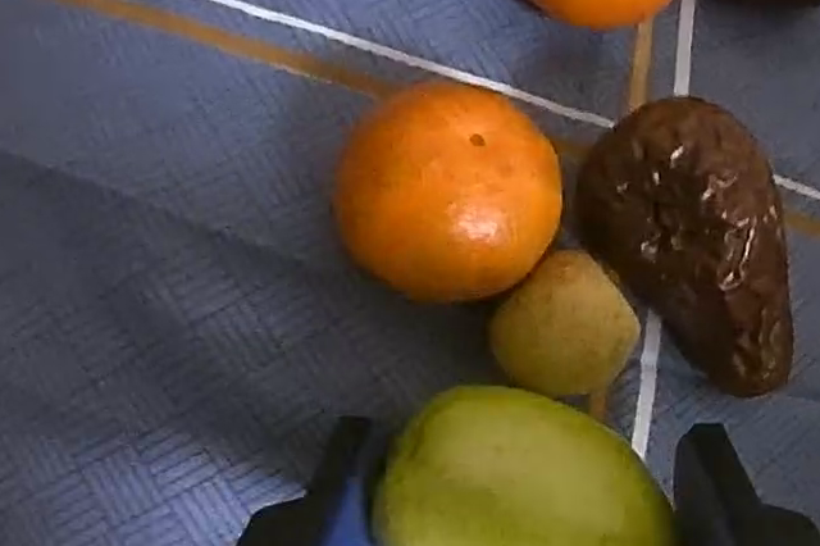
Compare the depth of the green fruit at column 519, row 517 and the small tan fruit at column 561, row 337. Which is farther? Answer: the small tan fruit
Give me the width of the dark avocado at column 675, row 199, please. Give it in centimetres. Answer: approximately 2.9cm
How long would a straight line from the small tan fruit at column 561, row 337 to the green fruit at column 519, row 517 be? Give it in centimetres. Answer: approximately 3.1cm
